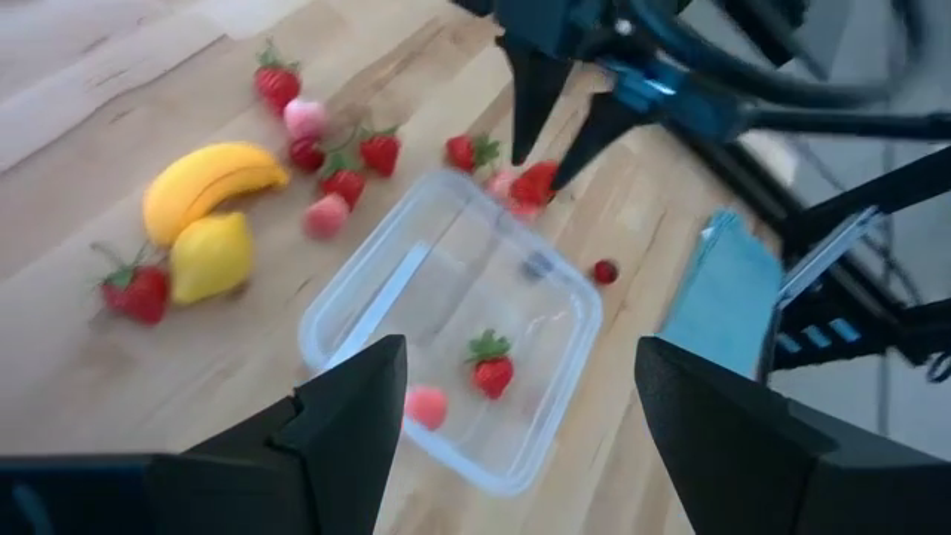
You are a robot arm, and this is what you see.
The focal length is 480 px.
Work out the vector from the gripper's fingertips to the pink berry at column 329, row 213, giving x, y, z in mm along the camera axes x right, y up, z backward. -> -116, 61, -230
